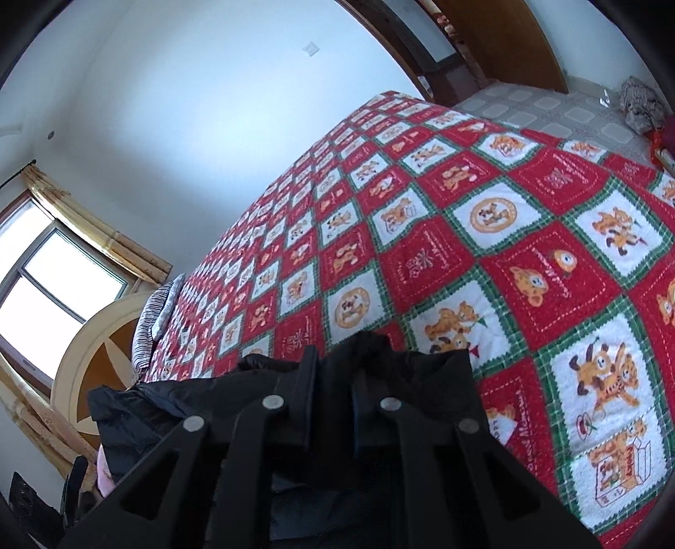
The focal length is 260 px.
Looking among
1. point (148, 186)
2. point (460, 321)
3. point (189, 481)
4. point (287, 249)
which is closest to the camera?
point (189, 481)

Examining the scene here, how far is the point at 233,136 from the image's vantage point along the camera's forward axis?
1.555 metres

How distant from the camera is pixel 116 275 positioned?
4.876 feet

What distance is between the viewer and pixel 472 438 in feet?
0.198

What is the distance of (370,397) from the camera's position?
0.282ft

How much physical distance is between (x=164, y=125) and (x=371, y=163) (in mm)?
1889

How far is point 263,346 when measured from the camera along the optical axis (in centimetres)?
39.2

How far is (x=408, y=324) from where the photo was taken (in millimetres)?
231

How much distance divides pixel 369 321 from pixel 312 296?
12.5 centimetres

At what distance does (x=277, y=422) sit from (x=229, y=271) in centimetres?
76.6

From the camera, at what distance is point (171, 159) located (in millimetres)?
1564

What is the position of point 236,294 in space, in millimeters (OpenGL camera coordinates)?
(-235, -20, -603)

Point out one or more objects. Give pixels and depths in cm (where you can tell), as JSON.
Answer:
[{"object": "cream headboard", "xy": [85, 338]}, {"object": "coat", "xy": [422, 380]}, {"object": "bed", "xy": [464, 211], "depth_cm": 24.7}, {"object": "window", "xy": [51, 287]}, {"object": "striped pillow", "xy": [156, 312], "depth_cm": 125.5}]

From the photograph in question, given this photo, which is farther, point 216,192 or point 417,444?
point 216,192

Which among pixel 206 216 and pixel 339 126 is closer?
pixel 339 126

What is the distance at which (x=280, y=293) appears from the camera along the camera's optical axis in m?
0.450

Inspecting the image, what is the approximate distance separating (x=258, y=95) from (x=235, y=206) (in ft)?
3.042

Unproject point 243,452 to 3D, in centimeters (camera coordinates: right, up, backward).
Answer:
(-2.4, -4.4, -5.5)
